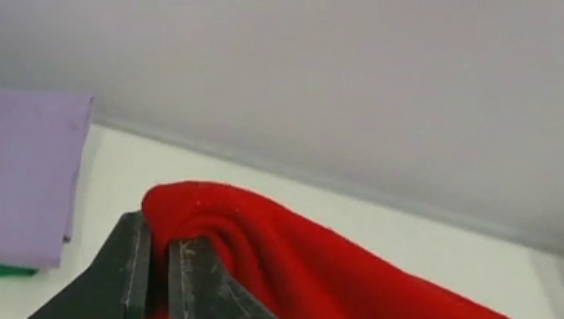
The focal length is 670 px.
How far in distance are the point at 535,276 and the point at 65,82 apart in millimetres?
654

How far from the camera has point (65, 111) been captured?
0.70 meters

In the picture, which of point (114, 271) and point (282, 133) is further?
point (282, 133)

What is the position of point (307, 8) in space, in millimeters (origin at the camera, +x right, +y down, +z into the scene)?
(24, -164, 733)

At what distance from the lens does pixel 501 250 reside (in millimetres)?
943

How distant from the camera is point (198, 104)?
32.27 inches

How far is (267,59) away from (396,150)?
0.22 m

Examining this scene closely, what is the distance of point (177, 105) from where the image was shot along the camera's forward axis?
82.1 centimetres

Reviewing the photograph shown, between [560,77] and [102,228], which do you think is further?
[560,77]

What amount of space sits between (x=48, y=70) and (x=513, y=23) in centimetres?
52.9

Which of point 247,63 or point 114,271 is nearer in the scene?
point 114,271

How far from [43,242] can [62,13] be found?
277mm

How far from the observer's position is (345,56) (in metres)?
0.78

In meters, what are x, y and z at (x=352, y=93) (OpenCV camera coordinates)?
(0.079, -0.079, 0.815)

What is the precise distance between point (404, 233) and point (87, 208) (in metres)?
0.41

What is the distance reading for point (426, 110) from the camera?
836 millimetres

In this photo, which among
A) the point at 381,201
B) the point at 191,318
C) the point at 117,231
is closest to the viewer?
the point at 191,318

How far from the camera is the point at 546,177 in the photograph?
921 millimetres

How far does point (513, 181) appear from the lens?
92.5 cm

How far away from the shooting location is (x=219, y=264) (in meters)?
0.11

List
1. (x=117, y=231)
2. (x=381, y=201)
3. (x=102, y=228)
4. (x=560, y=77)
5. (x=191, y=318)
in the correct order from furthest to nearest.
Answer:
(x=381, y=201) → (x=560, y=77) → (x=102, y=228) → (x=117, y=231) → (x=191, y=318)

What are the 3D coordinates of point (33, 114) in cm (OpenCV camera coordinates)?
(-27.0, -4.9, 68.9)

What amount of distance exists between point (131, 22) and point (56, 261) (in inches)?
11.48
